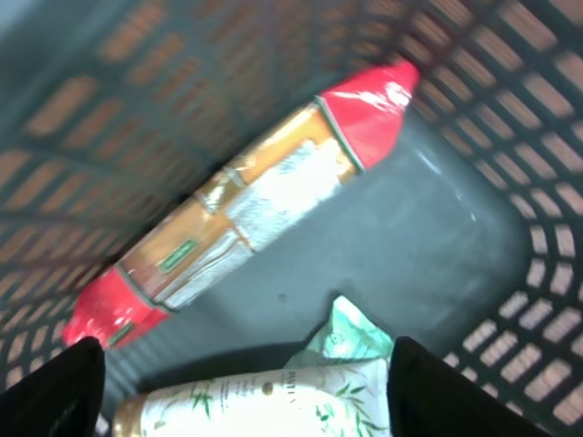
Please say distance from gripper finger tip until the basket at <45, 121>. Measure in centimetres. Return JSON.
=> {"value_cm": 10.4}
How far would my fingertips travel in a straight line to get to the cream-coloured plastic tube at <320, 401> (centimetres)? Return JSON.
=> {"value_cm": 20.0}
